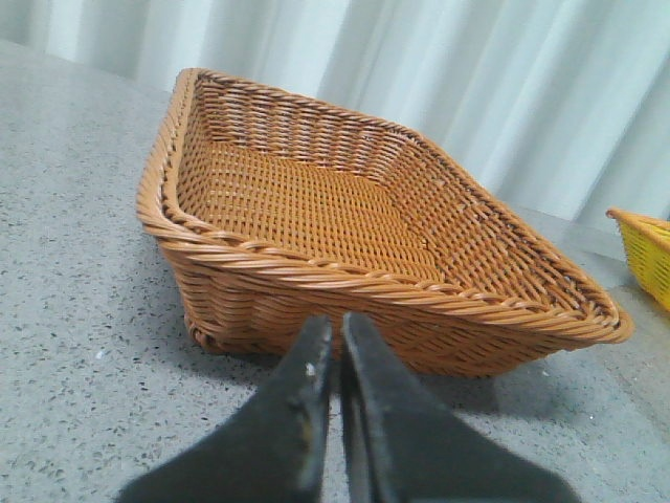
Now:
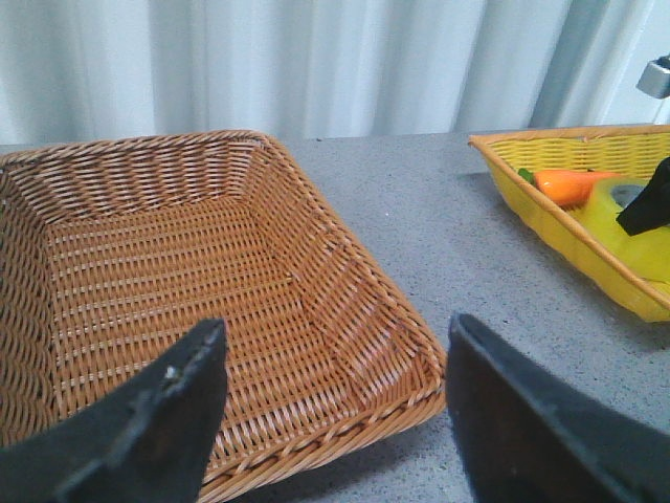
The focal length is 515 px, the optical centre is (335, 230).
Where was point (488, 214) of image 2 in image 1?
[617, 283]
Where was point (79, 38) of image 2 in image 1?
[273, 31]
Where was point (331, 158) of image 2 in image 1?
hidden
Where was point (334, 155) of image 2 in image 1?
hidden
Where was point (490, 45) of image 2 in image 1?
[631, 151]
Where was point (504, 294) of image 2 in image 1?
[640, 343]
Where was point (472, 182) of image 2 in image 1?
[599, 258]
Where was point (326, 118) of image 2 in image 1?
hidden
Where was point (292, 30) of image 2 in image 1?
[452, 80]
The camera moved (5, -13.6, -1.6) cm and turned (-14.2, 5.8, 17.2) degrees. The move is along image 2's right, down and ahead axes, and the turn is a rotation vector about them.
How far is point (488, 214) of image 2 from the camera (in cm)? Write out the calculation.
Match in image 1: (617, 283)
Lens distortion: small
Without the rotation = (617, 283) rotated by (14.2, -5.8, -17.2) degrees = (543, 80)
Shift in y = 80 − 214 = -134 px
Pixels from centre = 80 − 230 = -150 px
Depth = (focal length × move down − pixels from centre × move ahead) ÷ shift = (515 × (-13.6) − (-150) × (-1.6)) ÷ (-134) = (-7004 − 240) ÷ (-134) = -7244 ÷ (-134) = 54.1 cm
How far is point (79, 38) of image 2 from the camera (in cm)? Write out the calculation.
Match in image 1: (273, 31)
Lens distortion: small
Without the rotation = (273, 31) rotated by (14.2, -5.8, -17.2) degrees = (120, -98)
Shift in y = -98 − 38 = -136 px
Pixels from centre = -98 − 230 = -328 px
Depth = (focal length × move down − pixels from centre × move ahead) ÷ shift = (515 × (-13.6) − (-328) × (-1.6)) ÷ (-136) = (-7004 − 524.8) ÷ (-136) = -7528.8 ÷ (-136) = 55.4 cm
